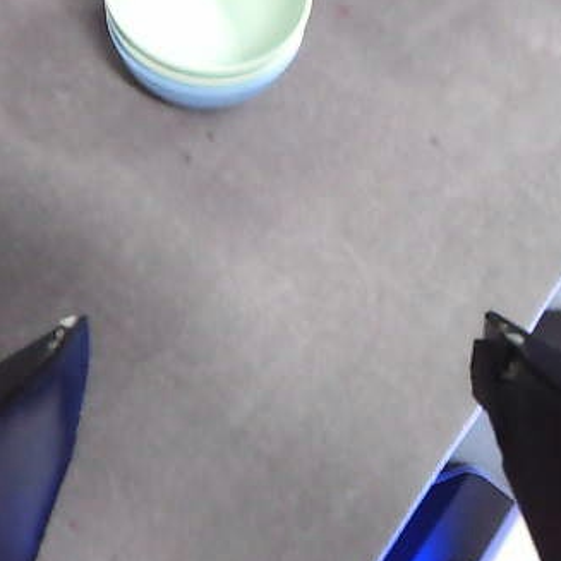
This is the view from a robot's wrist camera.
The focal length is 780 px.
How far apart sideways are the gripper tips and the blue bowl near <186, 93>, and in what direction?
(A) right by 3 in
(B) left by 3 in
(B) left by 3 in
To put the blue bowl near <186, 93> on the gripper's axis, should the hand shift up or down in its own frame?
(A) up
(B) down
(B) down
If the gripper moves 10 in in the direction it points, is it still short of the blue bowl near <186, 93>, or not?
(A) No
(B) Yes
(B) Yes
